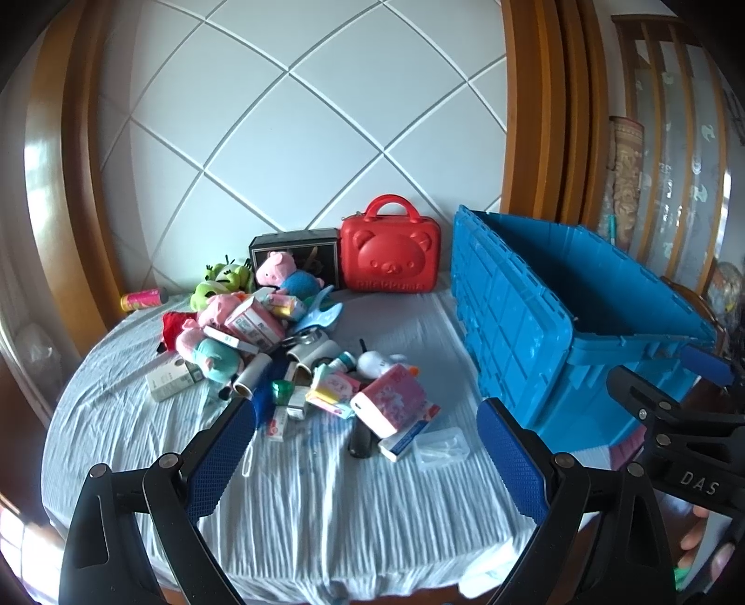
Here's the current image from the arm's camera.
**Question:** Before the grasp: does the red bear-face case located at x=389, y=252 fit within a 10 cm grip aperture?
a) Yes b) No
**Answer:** b)

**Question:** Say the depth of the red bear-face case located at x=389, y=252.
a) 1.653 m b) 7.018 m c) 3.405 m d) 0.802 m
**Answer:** d)

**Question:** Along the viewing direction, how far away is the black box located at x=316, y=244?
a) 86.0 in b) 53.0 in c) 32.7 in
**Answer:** c)

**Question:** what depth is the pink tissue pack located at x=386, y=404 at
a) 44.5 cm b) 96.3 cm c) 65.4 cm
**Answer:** a)

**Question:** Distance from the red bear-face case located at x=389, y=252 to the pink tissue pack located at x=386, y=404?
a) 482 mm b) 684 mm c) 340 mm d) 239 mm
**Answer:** a)

